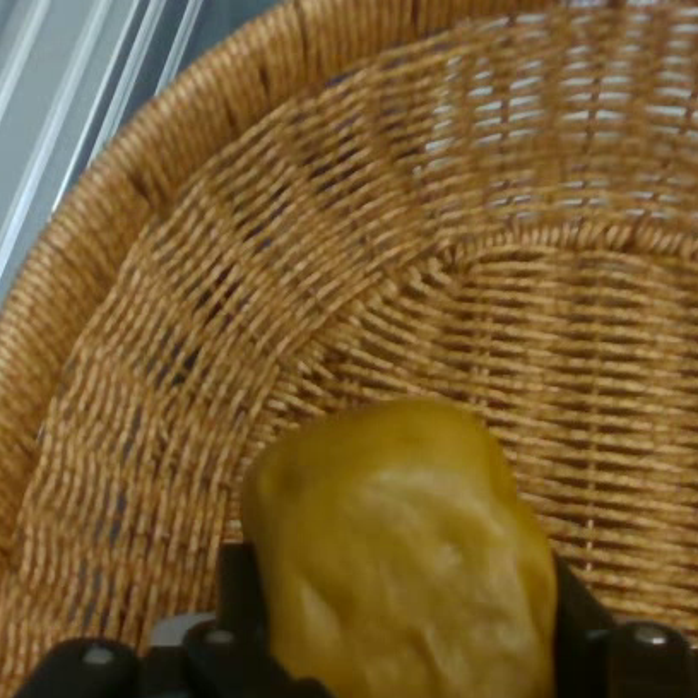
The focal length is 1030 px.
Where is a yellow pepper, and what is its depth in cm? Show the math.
Pixel: (408, 563)
Edges: (262, 578), (555, 578)
Size in pixels = 555 - 262 = 293 px
Real size: about 4.3 cm
Distance = focal length * real size / size in pixels = 1030 * 4.3 / 293 = 15.1 cm
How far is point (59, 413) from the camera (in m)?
0.241
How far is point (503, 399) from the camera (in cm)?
25.8
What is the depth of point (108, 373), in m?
0.248
